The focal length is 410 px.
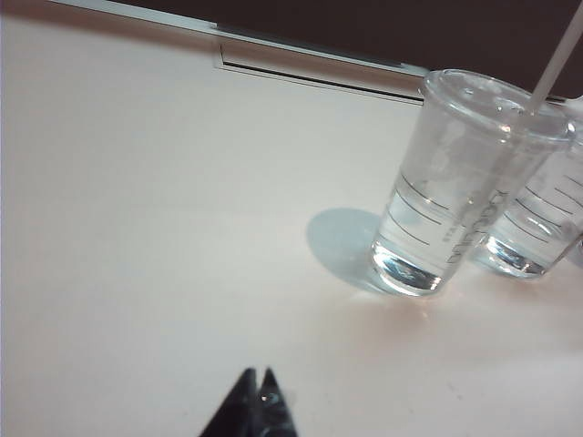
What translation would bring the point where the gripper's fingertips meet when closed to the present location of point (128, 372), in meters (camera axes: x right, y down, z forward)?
(-0.079, 0.042, 0.122)

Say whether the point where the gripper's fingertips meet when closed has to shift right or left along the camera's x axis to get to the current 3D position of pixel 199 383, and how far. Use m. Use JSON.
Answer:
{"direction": "left", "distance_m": 0.044}

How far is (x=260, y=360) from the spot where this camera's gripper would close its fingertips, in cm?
15.4

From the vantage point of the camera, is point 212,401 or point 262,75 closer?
point 212,401

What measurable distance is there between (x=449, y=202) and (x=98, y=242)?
0.764ft

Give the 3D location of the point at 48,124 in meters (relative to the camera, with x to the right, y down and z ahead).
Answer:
(-0.225, -0.086, 0.373)

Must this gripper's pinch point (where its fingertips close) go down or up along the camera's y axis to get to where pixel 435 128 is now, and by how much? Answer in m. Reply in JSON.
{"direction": "up", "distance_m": 0.092}

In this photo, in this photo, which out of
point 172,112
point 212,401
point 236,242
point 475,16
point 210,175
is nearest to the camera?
point 212,401

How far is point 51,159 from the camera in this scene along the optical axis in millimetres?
334

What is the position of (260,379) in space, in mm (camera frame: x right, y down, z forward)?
(-22, 90, 233)

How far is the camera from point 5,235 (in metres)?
0.27

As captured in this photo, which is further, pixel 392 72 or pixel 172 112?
pixel 392 72

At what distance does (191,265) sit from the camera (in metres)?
0.28

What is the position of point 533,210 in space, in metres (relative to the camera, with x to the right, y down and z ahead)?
(0.190, -0.007, 0.337)

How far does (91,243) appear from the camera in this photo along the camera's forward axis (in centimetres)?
27.8

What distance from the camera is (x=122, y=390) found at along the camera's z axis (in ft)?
0.69

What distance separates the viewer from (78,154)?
1.147ft

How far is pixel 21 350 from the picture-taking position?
0.692ft

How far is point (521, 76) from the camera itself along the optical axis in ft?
2.77

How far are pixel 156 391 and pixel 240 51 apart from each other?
0.57 m

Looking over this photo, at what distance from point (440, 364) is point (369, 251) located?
0.10 metres

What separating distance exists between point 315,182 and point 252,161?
6.6cm

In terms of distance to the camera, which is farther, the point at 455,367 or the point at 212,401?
the point at 455,367

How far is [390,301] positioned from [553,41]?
766mm

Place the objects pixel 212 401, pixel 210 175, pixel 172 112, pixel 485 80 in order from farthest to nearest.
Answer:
pixel 172 112 > pixel 210 175 > pixel 485 80 > pixel 212 401

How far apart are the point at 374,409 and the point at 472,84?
205mm

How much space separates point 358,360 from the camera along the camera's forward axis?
25.9 centimetres
